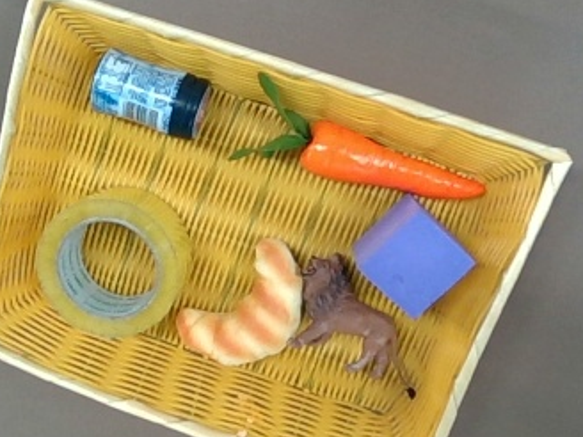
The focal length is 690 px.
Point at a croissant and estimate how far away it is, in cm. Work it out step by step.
Position in the image: (240, 336)
Edges: (203, 354), (297, 271)
Size in the image = √((297 − 203)² + (354 − 271)²) = 125 px
Physical size ≈ 10.4 cm
Depth = focal length × physical size / size in the image = 690 × 10.4 / 125 = 57.4 cm
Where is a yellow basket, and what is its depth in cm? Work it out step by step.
Position in the image: (292, 409)
Edges: (188, 431), (304, 67)
Size in the image = √((304 − 188)² + (431 − 67)²) = 382 px
Physical size ≈ 29.3 cm
Depth = focal length × physical size / size in the image = 690 × 29.3 / 382 = 52.9 cm
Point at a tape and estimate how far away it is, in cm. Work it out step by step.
Position in the image: (103, 311)
Edges: (45, 295), (186, 232)
Size in the image = √((186 − 45)² + (295 − 232)²) = 154 px
Physical size ≈ 12.0 cm
Depth = focal length × physical size / size in the image = 690 × 12.0 / 154 = 53.8 cm
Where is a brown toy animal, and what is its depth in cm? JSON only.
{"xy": [333, 302], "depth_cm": 54.3}
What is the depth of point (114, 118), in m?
0.551
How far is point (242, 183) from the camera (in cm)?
55.7
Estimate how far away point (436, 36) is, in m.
0.524
